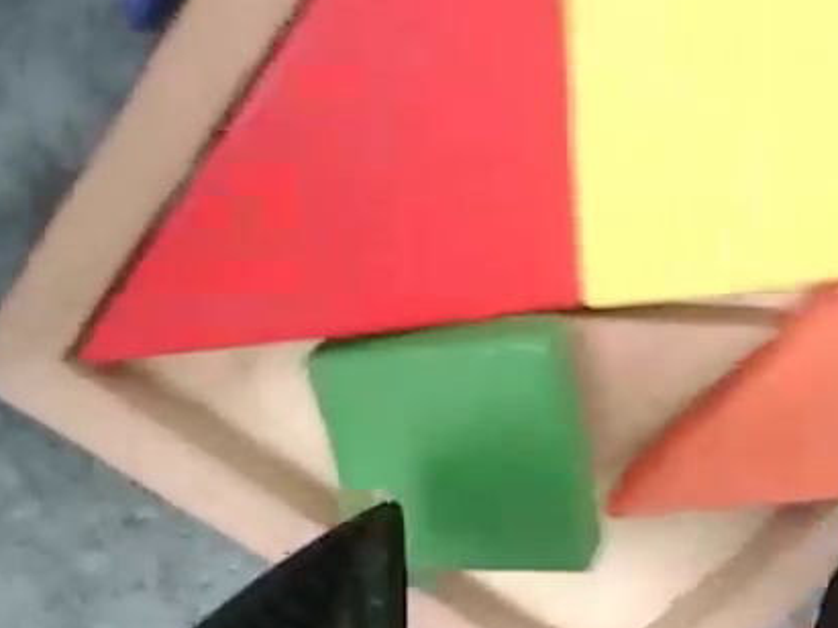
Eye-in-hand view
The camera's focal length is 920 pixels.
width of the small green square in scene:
3.8 cm
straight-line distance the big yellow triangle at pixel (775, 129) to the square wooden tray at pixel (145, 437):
9.9 cm
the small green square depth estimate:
12.9 cm
